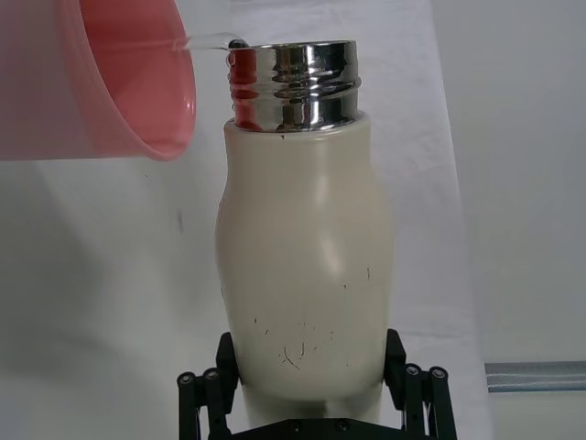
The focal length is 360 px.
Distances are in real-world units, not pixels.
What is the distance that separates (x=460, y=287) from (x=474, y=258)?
0.241 m

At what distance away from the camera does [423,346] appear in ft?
1.552

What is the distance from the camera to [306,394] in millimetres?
144

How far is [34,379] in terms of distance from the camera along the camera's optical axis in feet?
0.508

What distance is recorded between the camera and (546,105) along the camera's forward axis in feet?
2.185

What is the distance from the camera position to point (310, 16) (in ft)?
1.876

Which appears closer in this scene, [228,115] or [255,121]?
[255,121]

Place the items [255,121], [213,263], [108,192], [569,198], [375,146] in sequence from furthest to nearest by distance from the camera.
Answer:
[569,198] > [375,146] > [213,263] > [108,192] > [255,121]

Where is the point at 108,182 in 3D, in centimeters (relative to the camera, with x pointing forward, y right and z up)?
(21.7, -11.3, 2.6)

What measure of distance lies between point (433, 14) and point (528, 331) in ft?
1.892

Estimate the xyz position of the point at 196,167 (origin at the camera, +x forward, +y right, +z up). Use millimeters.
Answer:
(356, -98, 58)

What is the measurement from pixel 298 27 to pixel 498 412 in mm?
752

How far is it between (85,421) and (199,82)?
32.2cm

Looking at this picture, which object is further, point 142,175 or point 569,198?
point 569,198

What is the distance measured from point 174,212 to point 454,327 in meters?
0.384

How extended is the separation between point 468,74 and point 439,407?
70.8cm

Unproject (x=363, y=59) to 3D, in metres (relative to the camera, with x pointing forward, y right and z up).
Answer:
(0.550, 0.105, 0.255)

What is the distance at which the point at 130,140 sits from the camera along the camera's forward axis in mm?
100

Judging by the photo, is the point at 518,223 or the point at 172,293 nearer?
the point at 172,293

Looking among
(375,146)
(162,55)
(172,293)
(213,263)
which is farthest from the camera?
(375,146)

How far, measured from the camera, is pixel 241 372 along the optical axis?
0.508ft

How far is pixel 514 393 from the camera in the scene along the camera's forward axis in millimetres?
647

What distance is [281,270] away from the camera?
120mm
